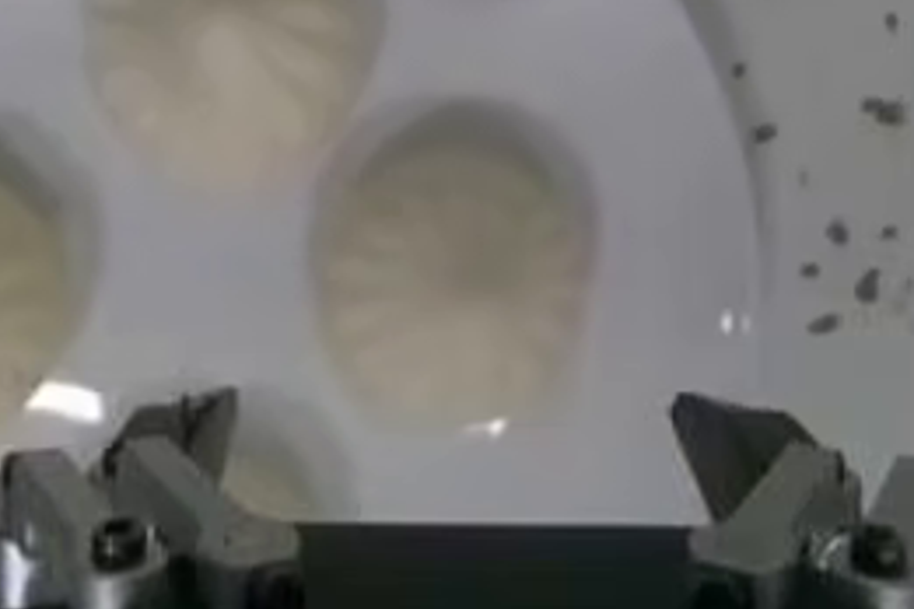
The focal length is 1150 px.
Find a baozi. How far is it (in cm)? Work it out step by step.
Location: (460, 271)
Edges: (453, 120), (453, 428)
Apparent size = 428 - 120 = 308 px
True size: about 9.2 cm
Distance = focal length * true size / apparent size = 1150 * 9.2 / 308 = 34.4 cm
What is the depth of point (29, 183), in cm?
32.9
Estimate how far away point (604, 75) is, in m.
0.340
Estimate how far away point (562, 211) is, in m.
0.345
